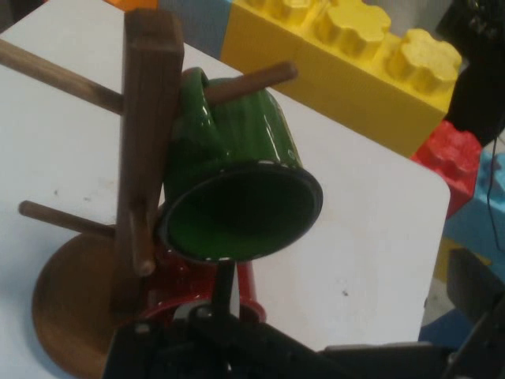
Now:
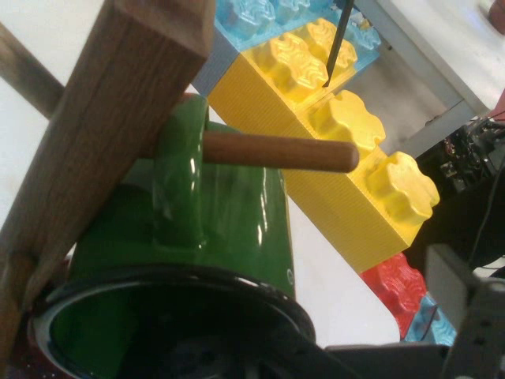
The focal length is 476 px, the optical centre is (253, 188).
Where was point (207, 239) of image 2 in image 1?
[231, 149]
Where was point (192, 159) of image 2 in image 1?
[203, 107]
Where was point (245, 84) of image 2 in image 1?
[247, 27]
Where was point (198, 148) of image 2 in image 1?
[204, 100]
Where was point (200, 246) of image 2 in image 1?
[227, 154]
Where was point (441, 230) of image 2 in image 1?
[477, 87]
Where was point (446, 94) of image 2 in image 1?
out of view
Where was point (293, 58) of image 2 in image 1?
out of view
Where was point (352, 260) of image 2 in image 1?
[400, 146]
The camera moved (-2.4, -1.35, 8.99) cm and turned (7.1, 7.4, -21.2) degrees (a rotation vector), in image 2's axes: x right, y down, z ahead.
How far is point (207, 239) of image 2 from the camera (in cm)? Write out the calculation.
Match in image 1: (231, 149)
Lens distortion: small
With the camera's turn undone = (231, 149) rotated by (-7.1, -7.4, 21.2) degrees = (175, 190)
Disparity in y = 190 - 239 = -49 px
Pixels from centre = 190 - 188 = 2 px
Depth = (focal length × move down - pixels from centre × move ahead) / disparity = (476 × (-1.35) - 2 × 8.99) / (-49) = (-642.6 - 17.98) / (-49) = -660.58 / (-49) = 13.5 cm
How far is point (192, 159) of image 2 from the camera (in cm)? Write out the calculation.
Match in image 1: (203, 107)
Lens distortion: small
With the camera's turn undone = (203, 107) rotated by (-7.1, -7.4, 21.2) degrees = (165, 141)
Disparity in x = 165 - 192 = -27 px
Pixels from centre = 165 - 253 = -88 px
Depth = (focal length × move right - pixels from centre × move ahead) / disparity = (476 × (-2.4) - (-88) × 8.99) / (-27) = (-1142.4 - (-791.12)) / (-27) = -351.28 / (-27) = 13.0 cm
